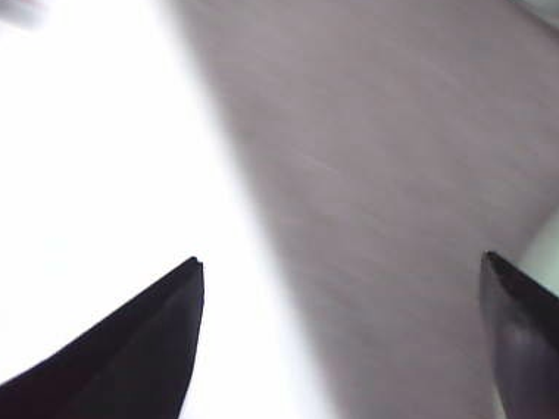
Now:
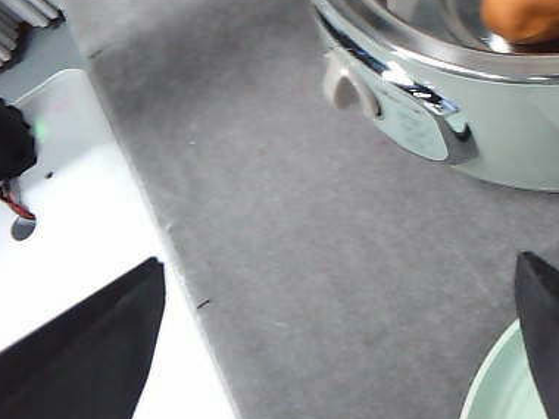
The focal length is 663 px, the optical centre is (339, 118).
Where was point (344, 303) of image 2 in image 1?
[386, 148]
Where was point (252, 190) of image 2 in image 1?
[290, 12]
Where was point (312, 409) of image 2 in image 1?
[339, 251]
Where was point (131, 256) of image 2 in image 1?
[144, 66]
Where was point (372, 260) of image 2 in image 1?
[422, 107]
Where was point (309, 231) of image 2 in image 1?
[353, 66]
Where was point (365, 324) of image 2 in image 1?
[407, 172]
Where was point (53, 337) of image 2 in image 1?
on the gripper
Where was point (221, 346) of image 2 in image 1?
[242, 175]
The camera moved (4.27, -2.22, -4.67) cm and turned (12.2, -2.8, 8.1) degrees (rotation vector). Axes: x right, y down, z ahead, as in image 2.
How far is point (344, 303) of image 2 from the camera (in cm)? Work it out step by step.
Same point in image 1: (386, 148)
Lens distortion: small
With the camera's turn undone = (386, 148) rotated by (-12.2, 2.8, -8.1) degrees = (435, 283)
Shift in x = 435 − 344 = 91 px
Pixels from centre = 435 − 339 = 96 px
Depth = (focal length × move right − pixels from centre × move ahead) / shift = (663 × 4.27 − 96 × (-4.67)) / 91 = (2831.01 − (-448.32)) / 91 = 3279.33 / 91 = 36.0 cm
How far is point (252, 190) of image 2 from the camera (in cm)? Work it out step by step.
Same point in image 1: (290, 12)
Lens distortion: small
With the camera's turn undone = (290, 12) rotated by (-12.2, 2.8, -8.1) degrees = (319, 159)
Shift in x = 319 − 252 = 67 px
Pixels from centre = 319 − 339 = -20 px
Depth = (focal length × move right − pixels from centre × move ahead) / shift = (663 × 4.27 − (-20) × (-4.67)) / 67 = (2831.01 − 93.4) / 67 = 2737.61 / 67 = 40.9 cm
